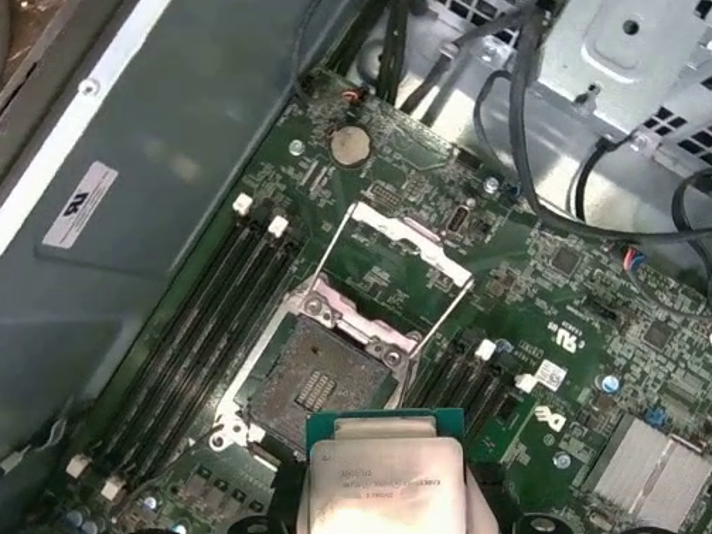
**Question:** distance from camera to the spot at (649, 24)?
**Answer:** 0.206 m

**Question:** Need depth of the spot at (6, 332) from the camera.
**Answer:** 0.180 m

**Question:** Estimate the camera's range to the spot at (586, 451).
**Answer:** 0.275 m

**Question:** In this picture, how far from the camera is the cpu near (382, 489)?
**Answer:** 0.151 m

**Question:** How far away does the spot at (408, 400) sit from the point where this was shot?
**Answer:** 0.278 m

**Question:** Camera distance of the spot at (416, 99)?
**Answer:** 0.304 m

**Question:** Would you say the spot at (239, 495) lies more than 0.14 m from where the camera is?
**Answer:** yes

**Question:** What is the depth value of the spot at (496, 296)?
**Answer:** 0.281 m

